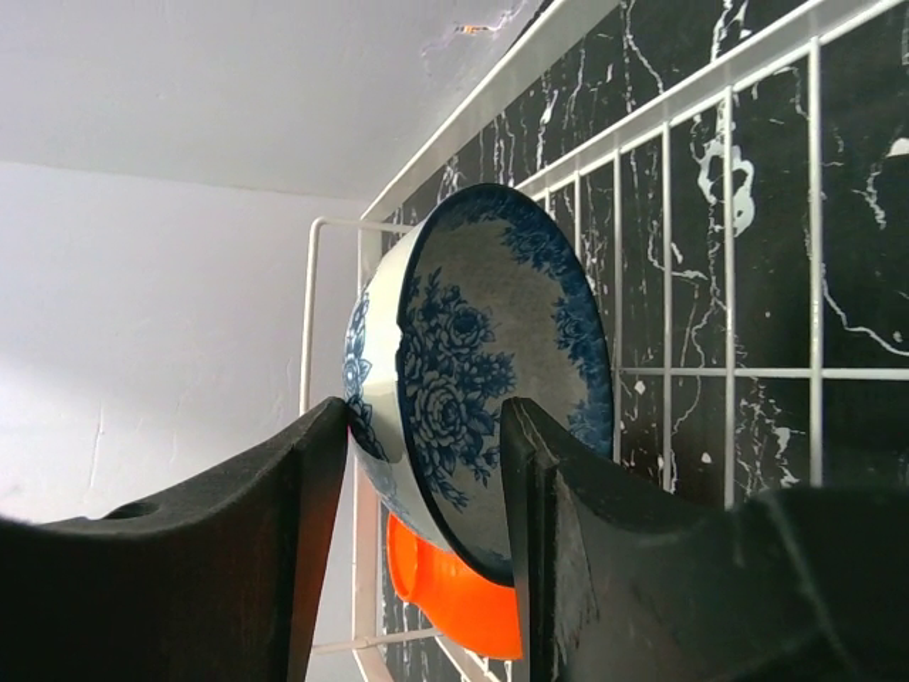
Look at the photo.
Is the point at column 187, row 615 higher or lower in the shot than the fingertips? Lower.
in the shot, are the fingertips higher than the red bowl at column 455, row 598 Yes.
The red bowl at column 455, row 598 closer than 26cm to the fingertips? Yes.
